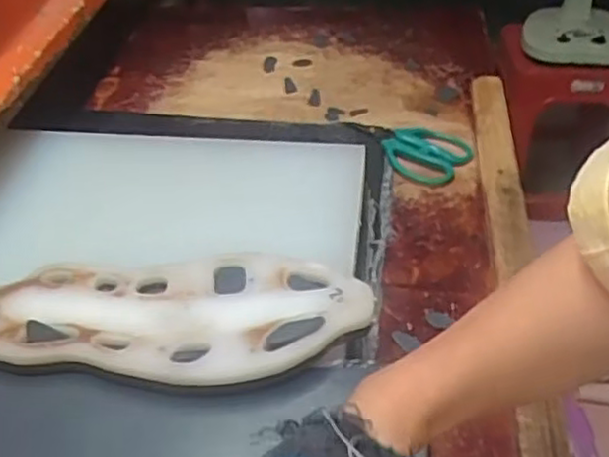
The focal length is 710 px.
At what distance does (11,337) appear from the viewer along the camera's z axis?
0.481 m

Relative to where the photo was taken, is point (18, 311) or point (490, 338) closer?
point (490, 338)

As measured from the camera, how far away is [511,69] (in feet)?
5.234

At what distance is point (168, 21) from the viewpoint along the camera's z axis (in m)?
1.021

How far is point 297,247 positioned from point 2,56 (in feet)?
1.137

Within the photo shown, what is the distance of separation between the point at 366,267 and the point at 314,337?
164 mm

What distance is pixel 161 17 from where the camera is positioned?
102.3 centimetres

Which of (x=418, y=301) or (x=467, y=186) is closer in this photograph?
(x=418, y=301)

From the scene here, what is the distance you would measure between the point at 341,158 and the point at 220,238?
0.161m

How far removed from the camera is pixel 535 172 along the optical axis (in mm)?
2022

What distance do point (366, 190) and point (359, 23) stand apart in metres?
0.424

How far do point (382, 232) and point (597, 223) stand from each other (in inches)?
13.09

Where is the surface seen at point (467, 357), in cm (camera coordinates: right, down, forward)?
(8.0, 6.3, 35.0)

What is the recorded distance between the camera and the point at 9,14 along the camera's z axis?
0.678 m

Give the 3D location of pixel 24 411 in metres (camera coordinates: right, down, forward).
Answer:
(-0.184, 0.120, 0.462)

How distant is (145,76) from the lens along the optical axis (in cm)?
89.4

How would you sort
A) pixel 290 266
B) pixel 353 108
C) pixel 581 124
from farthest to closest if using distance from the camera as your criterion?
pixel 581 124 > pixel 353 108 > pixel 290 266

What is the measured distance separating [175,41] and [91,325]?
1.905 ft

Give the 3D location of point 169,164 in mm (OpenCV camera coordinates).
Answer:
(-140, -66, 725)

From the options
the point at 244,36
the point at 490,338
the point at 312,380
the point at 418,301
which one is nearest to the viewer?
the point at 490,338

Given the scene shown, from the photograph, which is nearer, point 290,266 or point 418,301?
point 290,266

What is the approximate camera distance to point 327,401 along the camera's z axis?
1.532 feet

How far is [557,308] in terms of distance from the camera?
0.363 m
